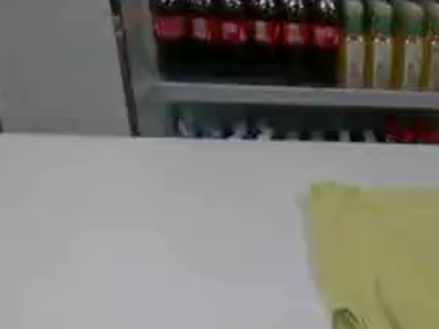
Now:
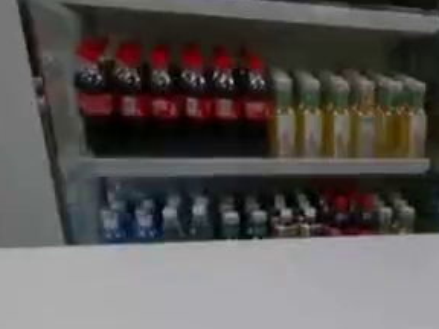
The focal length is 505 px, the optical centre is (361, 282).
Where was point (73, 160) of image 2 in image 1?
[146, 84]
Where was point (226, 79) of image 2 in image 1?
[296, 3]
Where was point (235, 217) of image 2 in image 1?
hidden
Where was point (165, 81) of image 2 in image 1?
[235, 3]
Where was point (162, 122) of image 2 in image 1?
[231, 46]
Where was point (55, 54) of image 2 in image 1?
out of view
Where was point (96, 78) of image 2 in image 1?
[170, 0]
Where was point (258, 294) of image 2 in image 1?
[302, 185]
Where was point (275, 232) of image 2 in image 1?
hidden
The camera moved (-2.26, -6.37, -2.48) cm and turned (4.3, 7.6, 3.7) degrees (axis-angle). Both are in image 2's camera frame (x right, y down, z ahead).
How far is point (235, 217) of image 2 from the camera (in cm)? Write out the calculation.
Match in image 1: hidden, so can't triangulate
Depth by eye ≈ 134.2 cm
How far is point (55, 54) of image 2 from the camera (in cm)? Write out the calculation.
Match in image 1: out of view, so can't triangulate
Depth by eye ≈ 105.8 cm
